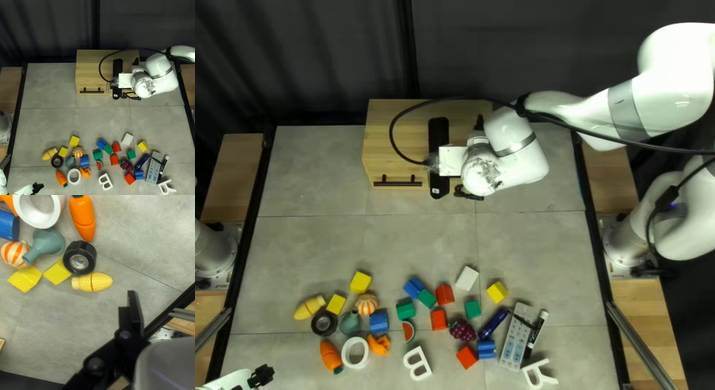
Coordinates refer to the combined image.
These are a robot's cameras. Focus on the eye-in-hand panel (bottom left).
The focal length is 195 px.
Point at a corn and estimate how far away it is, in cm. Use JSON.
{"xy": [93, 282], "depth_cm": 36.7}
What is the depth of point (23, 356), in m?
0.65
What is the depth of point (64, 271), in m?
0.35
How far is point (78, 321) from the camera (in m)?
0.51
